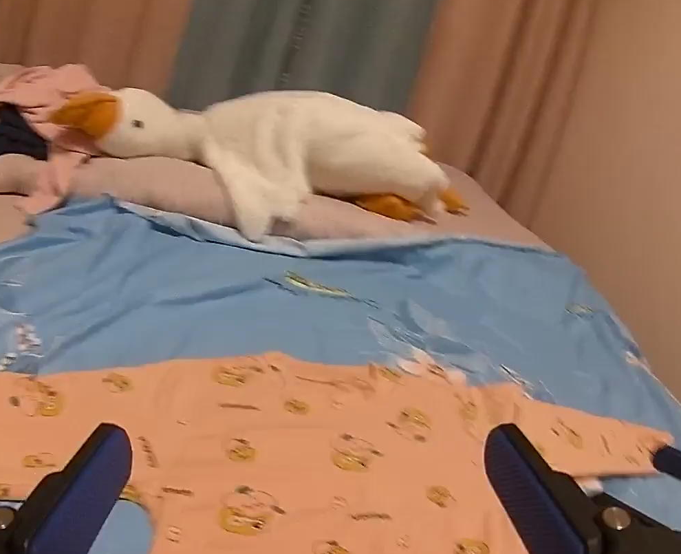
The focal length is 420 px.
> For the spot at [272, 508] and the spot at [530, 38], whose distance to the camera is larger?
It's the spot at [530, 38].
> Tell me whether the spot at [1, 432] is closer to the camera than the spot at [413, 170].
yep
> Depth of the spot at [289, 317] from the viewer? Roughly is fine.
The spot at [289, 317] sits about 51 centimeters away.
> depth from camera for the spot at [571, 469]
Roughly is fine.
39 centimeters from the camera.
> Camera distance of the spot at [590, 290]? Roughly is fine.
That's 89 centimeters.
